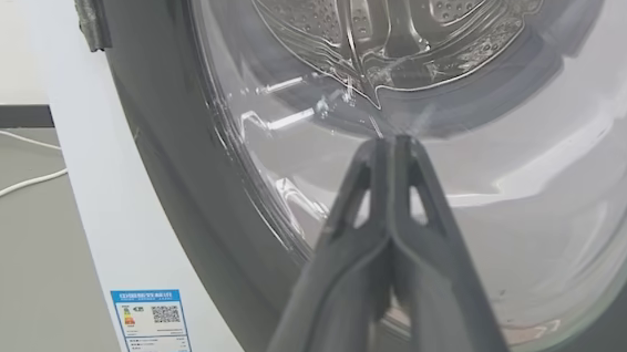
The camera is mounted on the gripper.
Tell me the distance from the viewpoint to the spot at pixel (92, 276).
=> 849 mm
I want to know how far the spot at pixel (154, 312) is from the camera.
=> 635 mm
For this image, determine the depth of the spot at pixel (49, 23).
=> 446 mm
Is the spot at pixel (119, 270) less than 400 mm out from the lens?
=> no
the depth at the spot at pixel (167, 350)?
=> 671 mm
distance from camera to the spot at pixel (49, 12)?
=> 441 mm
